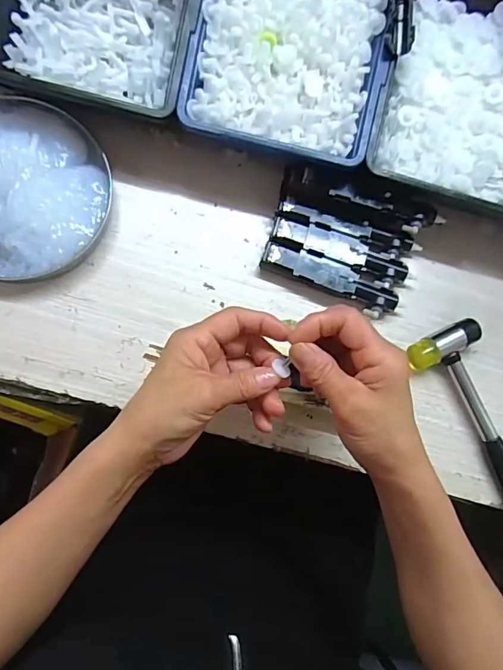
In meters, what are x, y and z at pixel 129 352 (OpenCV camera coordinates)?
(-0.099, 0.016, 0.359)

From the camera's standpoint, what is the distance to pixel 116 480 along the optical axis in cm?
26.3

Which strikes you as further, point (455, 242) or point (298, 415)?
point (455, 242)

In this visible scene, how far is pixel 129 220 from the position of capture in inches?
15.08

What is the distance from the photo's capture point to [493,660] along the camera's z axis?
0.269 metres

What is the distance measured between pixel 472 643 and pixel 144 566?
0.241m

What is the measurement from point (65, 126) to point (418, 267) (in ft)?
1.053

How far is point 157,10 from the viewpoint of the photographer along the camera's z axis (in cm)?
38.1

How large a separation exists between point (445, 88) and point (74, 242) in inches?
12.50

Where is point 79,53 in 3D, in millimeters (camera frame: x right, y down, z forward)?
(-133, -214, 368)

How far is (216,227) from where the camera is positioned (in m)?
0.392

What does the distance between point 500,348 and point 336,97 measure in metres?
0.255

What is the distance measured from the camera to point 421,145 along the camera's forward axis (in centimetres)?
37.7

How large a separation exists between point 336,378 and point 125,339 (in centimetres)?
18.1

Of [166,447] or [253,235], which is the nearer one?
[166,447]

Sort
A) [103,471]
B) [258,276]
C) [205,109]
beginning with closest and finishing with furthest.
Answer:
[103,471] < [205,109] < [258,276]

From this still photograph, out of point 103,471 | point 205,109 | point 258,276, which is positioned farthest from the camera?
point 258,276

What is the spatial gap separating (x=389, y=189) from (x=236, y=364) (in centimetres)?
19.3

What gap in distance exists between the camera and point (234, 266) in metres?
0.387

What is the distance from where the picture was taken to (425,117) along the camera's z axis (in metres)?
0.377

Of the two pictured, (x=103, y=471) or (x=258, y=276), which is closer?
(x=103, y=471)

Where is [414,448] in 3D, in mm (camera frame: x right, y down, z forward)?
(100, 70, 269)

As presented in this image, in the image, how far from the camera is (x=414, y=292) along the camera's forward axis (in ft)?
1.332
